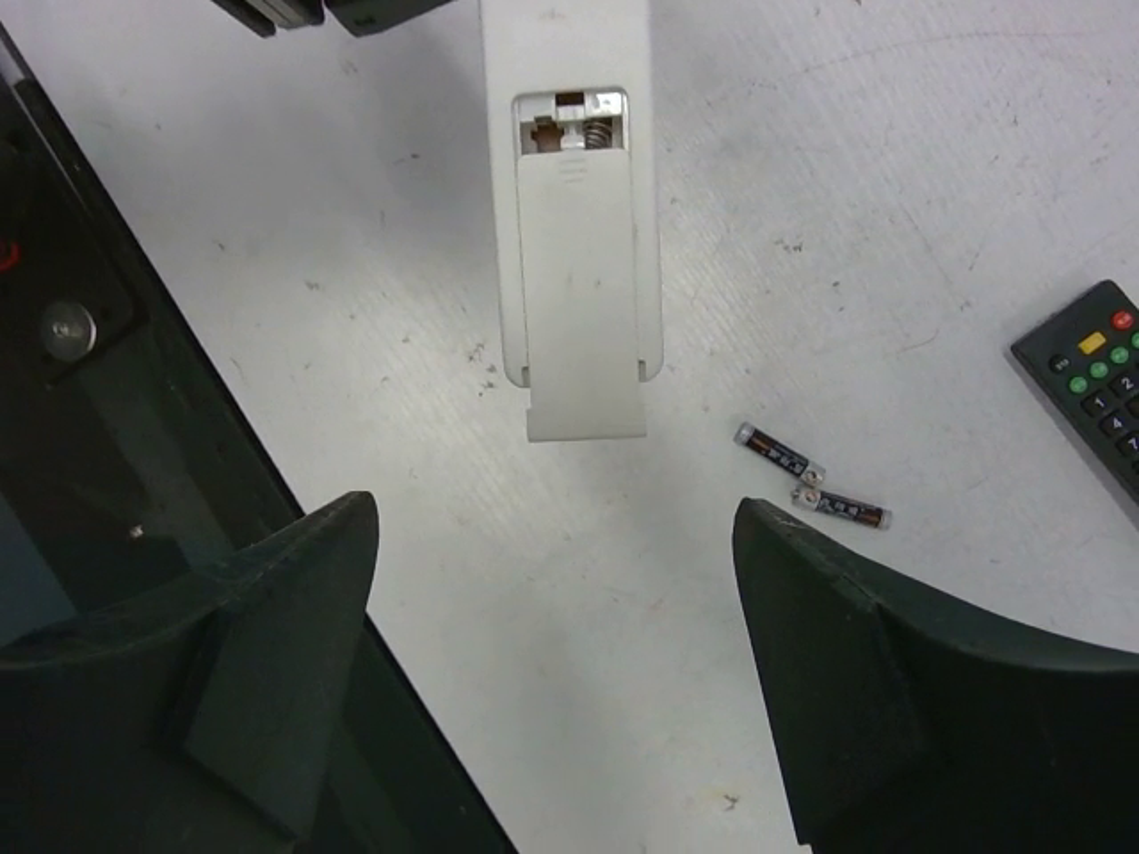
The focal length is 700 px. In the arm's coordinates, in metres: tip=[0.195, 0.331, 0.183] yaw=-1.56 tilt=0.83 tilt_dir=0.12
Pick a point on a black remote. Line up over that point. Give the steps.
Black remote: pixel (1095, 383)
Going straight down, the gripper lands at: (601, 448)
Offset right in the image: about 0.206 m
Offset up in the image: about 0.032 m
Image right, in the arm's axes = (cos(yaw), sin(yaw)) = (cos(-1.56), sin(-1.56)) = (0.011, -1.000)
Image up, in the arm's axes = (-sin(yaw), cos(yaw)) = (1.000, 0.011)
Move = offset right * image right + offset up * image up = 0.206 * (0.011, -1.000) + 0.032 * (1.000, 0.011) = (0.034, -0.206) m
Target = tip + move = (0.195, 0.331) + (0.034, -0.206) = (0.229, 0.125) m
Length of the move = sqrt(0.034^2 + (-0.206)^2) = 0.209 m
Lined up already (within 0.02 m)? 0.209 >= 0.02, so no
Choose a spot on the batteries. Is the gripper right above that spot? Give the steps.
Batteries: pixel (780, 452)
Going straight down, the gripper lands at: (601, 448)
Offset right in the image: about 0.080 m
Offset up in the image: about 0.000 m
Image right, in the arm's axes = (cos(yaw), sin(yaw)) = (cos(-1.56), sin(-1.56)) = (0.011, -1.000)
Image up, in the arm's axes = (-sin(yaw), cos(yaw)) = (1.000, 0.011)
Move = offset right * image right + offset up * image up = 0.080 * (0.011, -1.000) + 0.000 * (1.000, 0.011) = (0.001, -0.080) m
Target = tip + move = (0.195, 0.331) + (0.001, -0.080) = (0.196, 0.251) m
Length of the move = sqrt(0.001^2 + (-0.080)^2) = 0.080 m
Lined up (within 0.02 m)? 0.080 >= 0.02, so no
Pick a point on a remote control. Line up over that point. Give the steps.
Remote control: pixel (565, 216)
Going straight down, the gripper lands at: (601, 448)
Offset right in the image: about 0.002 m
Offset up in the image: about 0.062 m
Image right, in the arm's axes = (cos(yaw), sin(yaw)) = (cos(-1.56), sin(-1.56)) = (0.011, -1.000)
Image up, in the arm's axes = (-sin(yaw), cos(yaw)) = (1.000, 0.011)
Move = offset right * image right + offset up * image up = 0.002 * (0.011, -1.000) + 0.062 * (1.000, 0.011) = (0.062, -0.001) m
Target = tip + move = (0.195, 0.331) + (0.062, -0.001) = (0.257, 0.330) m
Length of the move = sqrt(0.062^2 + (-0.001)^2) = 0.062 m
Lined up already (within 0.02 m)? 0.062 >= 0.02, so no
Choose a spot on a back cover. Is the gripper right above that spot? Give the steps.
Back cover: pixel (588, 383)
Going straight down, the gripper lands at: (601, 448)
Offset right in the image: about 0.006 m
Offset up in the image: about 0.028 m
Image right, in the arm's axes = (cos(yaw), sin(yaw)) = (cos(-1.56), sin(-1.56)) = (0.011, -1.000)
Image up, in the arm's axes = (-sin(yaw), cos(yaw)) = (1.000, 0.011)
Move = offset right * image right + offset up * image up = 0.006 * (0.011, -1.000) + 0.028 * (1.000, 0.011) = (0.028, -0.006) m
Target = tip + move = (0.195, 0.331) + (0.028, -0.006) = (0.223, 0.325) m
Length of the move = sqrt(0.028^2 + (-0.006)^2) = 0.029 m
Lined up (within 0.02 m)? 0.029 >= 0.02, so no
